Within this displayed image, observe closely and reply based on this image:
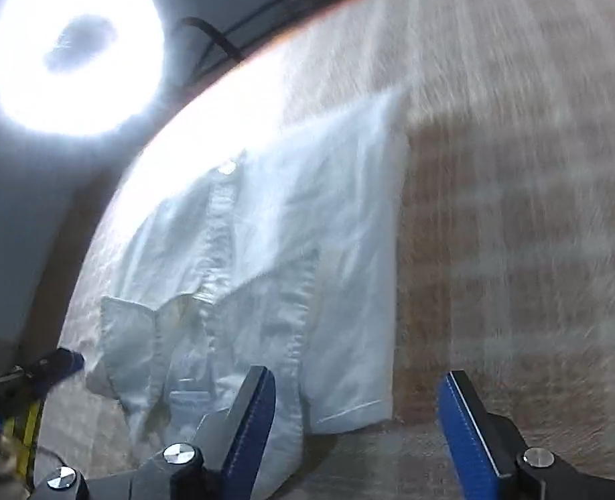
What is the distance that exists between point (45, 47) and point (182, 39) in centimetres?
67.4

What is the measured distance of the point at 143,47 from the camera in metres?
0.625

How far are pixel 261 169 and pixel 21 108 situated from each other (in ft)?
1.924

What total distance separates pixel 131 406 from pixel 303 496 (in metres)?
0.138

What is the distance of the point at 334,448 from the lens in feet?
0.643

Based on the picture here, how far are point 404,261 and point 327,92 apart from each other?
219mm

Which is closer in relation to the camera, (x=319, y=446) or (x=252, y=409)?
(x=252, y=409)

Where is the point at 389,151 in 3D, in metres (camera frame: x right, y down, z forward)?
(0.044, -0.054, 0.218)

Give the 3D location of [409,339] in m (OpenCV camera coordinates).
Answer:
(0.052, 0.046, 0.201)

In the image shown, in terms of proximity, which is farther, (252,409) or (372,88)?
(372,88)

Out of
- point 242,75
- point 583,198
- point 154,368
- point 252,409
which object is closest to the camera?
point 252,409

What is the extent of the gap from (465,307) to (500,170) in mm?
83

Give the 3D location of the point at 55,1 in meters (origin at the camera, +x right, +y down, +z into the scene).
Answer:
(-0.429, -0.409, 0.491)

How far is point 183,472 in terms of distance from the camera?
0.072m

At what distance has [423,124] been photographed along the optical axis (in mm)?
270

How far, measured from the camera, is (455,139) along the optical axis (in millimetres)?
245

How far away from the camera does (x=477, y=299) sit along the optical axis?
0.187m

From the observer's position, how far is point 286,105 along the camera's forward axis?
41.2 cm

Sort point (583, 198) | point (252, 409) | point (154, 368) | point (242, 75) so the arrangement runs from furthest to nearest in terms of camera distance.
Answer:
point (242, 75) > point (154, 368) > point (583, 198) > point (252, 409)

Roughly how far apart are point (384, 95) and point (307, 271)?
0.415 ft

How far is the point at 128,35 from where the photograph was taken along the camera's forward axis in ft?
1.947

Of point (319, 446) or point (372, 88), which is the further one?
point (372, 88)

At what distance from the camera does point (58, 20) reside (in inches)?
20.22
